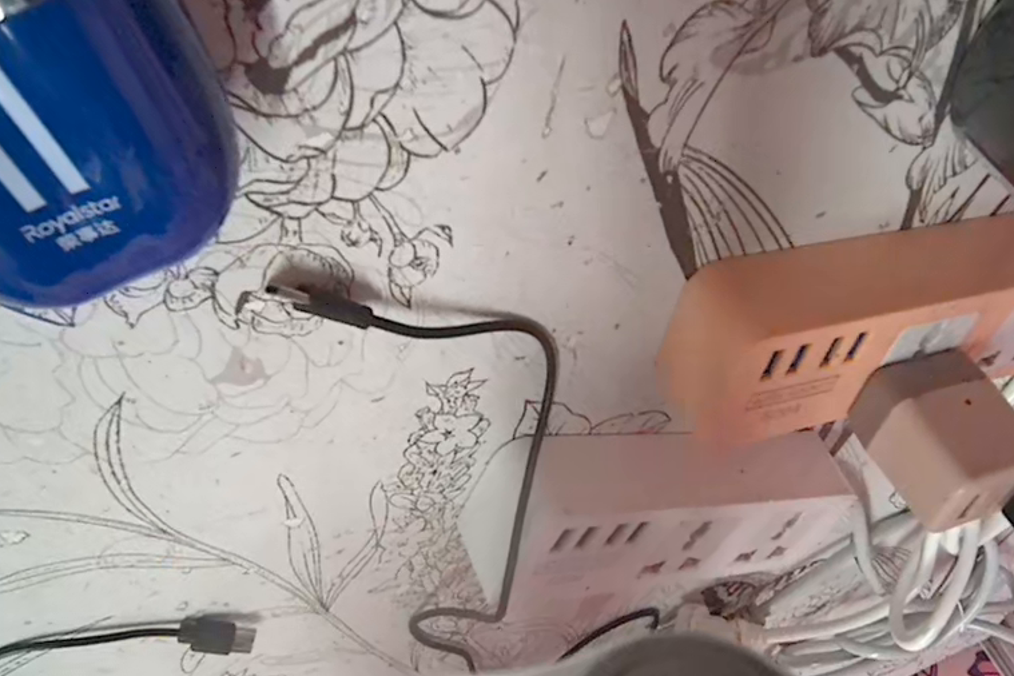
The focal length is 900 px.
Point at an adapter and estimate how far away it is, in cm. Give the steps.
Location: (950, 430)
Opposite edges: (888, 480), (1002, 393)
Apparent size = √((1002 − 888)² + (480 − 393)²) = 143 px
Actual size ≈ 4.5 cm
Depth = focal length × actual size / apparent size = 900 × 4.5 / 143 = 28.3 cm
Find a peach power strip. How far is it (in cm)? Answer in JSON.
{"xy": [871, 310], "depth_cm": 26.9}
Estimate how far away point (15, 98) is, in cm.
12.4
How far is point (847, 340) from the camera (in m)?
0.269
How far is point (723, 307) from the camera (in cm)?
26.0
